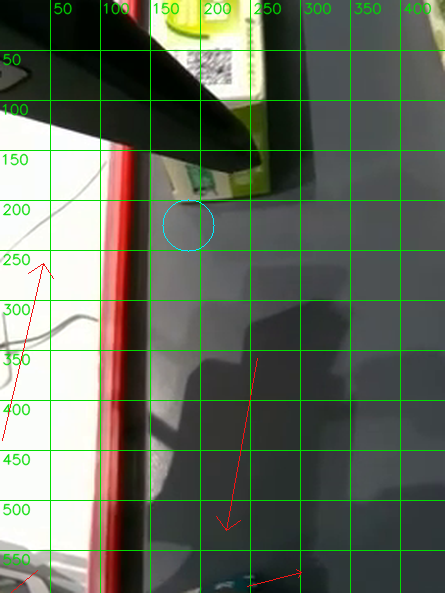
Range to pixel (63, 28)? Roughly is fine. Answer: 82 millimeters
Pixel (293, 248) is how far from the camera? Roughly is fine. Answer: 195 millimeters
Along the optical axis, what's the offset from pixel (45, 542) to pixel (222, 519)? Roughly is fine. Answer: -803 millimeters
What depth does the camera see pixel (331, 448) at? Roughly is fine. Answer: 167 millimeters
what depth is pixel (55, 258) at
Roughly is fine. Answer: 1208 millimeters
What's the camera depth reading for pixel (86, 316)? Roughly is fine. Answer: 1132 millimeters
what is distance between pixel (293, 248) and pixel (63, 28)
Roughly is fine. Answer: 126 millimeters
